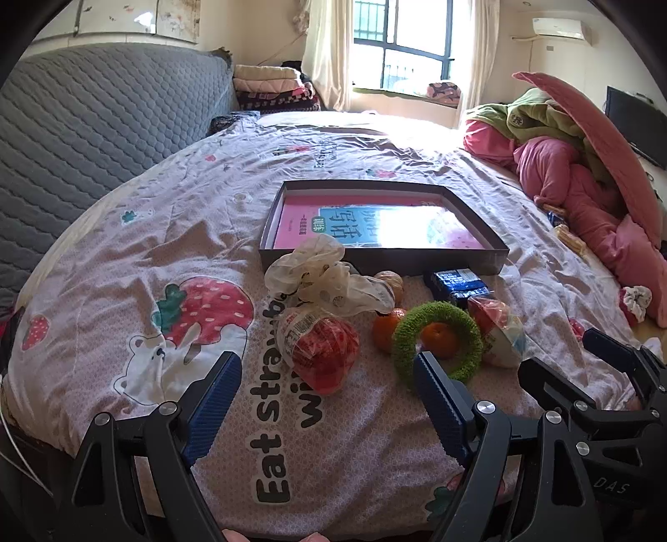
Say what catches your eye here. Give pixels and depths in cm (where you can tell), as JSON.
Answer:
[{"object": "shallow box", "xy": [384, 259], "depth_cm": 26.5}, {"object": "headboard", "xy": [104, 113]}, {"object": "bedsheet", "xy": [375, 167], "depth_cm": 57.2}, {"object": "tangerines", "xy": [386, 329], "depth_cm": 20.7}, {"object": "book", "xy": [363, 225], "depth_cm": 35.6}]

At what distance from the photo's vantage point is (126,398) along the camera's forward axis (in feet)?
0.508

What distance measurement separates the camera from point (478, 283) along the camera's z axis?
0.781ft

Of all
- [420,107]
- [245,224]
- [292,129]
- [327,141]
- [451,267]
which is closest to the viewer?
[451,267]

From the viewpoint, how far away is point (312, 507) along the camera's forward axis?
4.83 inches

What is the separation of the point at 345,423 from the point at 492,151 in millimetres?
1096

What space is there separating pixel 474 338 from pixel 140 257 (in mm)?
407

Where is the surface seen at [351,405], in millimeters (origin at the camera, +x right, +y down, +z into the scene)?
(16, 87, 173)

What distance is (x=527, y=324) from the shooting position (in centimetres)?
22.3

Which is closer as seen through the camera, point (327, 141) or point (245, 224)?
point (245, 224)

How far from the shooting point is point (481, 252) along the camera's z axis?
0.868ft

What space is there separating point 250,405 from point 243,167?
0.537m

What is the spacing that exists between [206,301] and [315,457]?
6.81 inches

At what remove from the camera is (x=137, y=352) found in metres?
0.192

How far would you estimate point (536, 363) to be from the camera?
99 millimetres

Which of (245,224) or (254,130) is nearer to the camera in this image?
(245,224)

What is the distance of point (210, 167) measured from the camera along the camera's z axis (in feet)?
1.789

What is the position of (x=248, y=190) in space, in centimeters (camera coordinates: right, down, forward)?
(-14.9, -17.6, 43.6)
